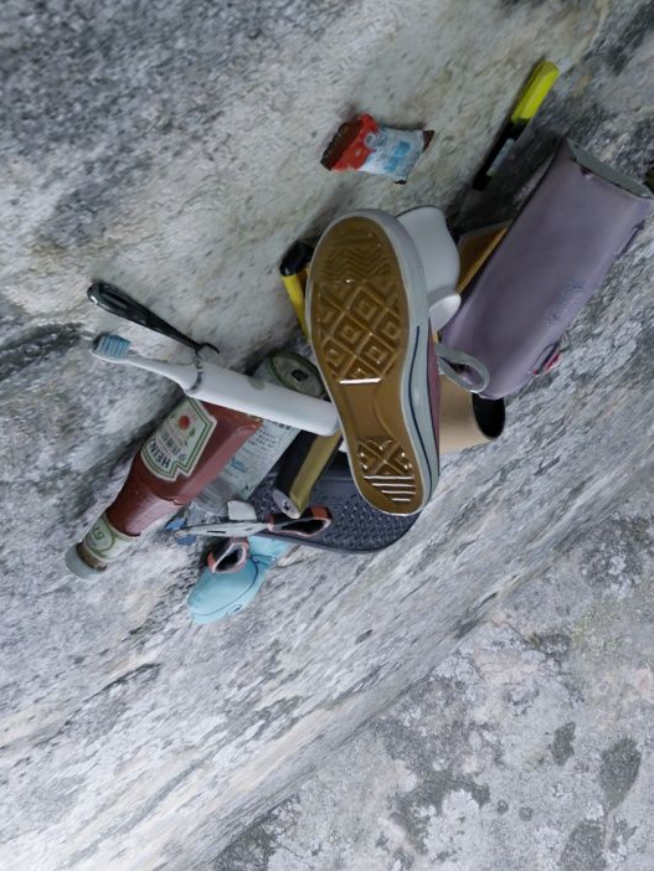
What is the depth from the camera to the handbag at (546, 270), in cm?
92.7
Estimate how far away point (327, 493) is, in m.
1.083
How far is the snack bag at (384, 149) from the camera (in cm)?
74.9
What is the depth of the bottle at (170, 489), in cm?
88.6
